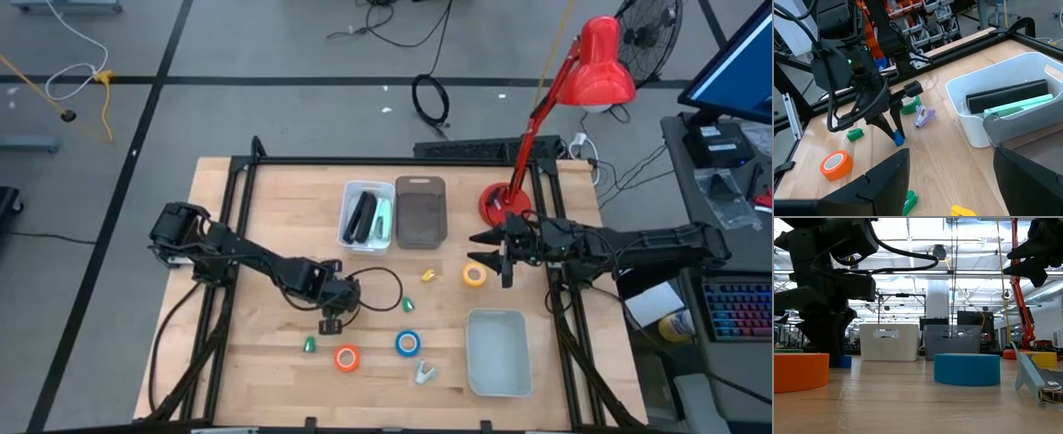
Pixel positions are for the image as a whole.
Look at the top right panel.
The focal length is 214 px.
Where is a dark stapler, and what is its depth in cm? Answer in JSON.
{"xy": [1008, 96], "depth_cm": 39.8}
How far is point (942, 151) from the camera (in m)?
0.397
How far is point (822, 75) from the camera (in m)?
0.320
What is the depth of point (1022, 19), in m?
0.681
